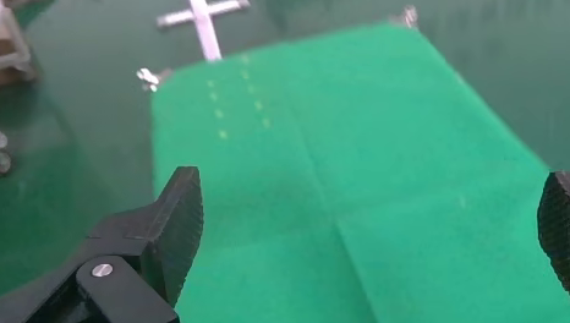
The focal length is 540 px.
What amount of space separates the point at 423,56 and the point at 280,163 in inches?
16.74

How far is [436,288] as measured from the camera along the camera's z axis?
72.6cm

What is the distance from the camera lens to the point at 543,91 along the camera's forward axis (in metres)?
2.06

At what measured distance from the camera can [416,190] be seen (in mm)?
874

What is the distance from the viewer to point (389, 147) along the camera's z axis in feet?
3.19

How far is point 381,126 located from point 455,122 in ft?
0.47

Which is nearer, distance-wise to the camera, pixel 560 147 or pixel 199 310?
pixel 199 310

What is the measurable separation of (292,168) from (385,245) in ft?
0.85

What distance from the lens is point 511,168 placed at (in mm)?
856

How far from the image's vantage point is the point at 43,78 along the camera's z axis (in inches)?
102.87

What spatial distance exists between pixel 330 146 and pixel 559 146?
1.21 m

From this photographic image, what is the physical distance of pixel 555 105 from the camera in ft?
6.49

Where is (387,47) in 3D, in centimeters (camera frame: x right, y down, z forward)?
(24.1, -26.7, 122.5)

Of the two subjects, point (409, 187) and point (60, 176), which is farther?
point (60, 176)

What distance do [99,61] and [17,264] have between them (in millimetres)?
1184

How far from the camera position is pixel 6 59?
250.9 centimetres

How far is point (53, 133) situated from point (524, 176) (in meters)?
1.94

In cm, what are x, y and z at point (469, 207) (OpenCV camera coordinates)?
(29.1, 7.2, 81.6)

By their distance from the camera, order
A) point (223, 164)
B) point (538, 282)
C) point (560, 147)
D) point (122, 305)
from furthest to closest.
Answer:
point (560, 147), point (223, 164), point (538, 282), point (122, 305)

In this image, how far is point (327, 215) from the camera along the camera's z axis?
881 mm

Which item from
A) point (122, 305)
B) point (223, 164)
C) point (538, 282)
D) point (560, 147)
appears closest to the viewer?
point (122, 305)

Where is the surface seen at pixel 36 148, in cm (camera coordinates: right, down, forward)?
(-96.5, -5.1, 219.5)

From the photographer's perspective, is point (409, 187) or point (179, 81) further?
point (179, 81)
